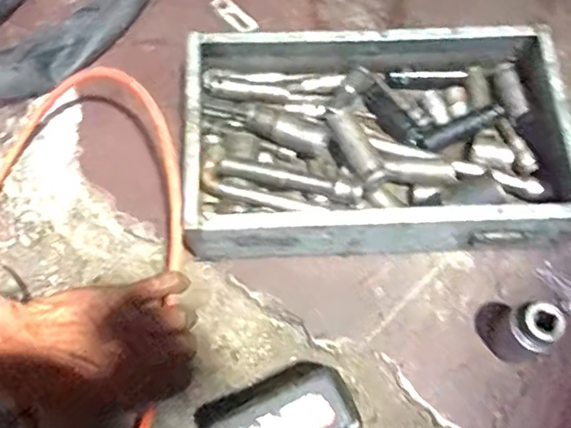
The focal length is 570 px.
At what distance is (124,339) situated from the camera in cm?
40.3

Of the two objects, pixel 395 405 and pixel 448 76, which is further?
pixel 448 76

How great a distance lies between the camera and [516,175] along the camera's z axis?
52.4 cm

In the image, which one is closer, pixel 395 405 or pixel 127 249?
pixel 395 405

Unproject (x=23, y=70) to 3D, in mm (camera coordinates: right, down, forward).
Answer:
(-261, -143, 570)

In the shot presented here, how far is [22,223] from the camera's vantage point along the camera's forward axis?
1.967 ft

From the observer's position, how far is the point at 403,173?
520 millimetres

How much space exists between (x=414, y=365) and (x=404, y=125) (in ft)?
0.743

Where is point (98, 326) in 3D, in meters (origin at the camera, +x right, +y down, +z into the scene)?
(-0.128, 0.077, 0.392)

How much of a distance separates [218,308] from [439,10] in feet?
1.361

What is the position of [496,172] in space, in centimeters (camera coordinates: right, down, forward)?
(19.8, -3.9, 52.6)

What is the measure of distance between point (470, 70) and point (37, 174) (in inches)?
17.98

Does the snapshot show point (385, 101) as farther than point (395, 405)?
Yes

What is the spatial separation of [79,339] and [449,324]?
305 mm

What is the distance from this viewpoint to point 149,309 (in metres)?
0.405

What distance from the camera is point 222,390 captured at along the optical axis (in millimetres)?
503

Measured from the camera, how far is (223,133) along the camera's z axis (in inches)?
21.75

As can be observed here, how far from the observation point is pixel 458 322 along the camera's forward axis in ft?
1.638

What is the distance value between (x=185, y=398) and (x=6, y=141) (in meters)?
0.317

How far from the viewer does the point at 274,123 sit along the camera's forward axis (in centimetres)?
53.4

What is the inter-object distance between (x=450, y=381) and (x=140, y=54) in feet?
1.512
